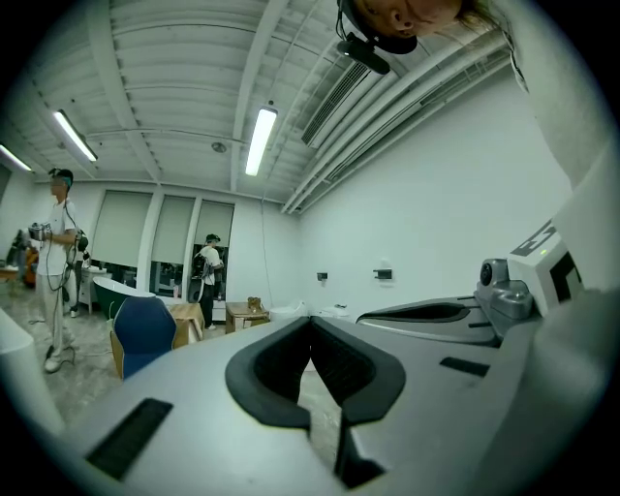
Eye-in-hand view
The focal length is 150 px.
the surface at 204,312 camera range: 2.1 m.
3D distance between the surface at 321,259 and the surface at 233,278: 1.8 m.
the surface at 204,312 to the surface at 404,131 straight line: 3.9 m.
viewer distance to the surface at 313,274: 2.8 m.
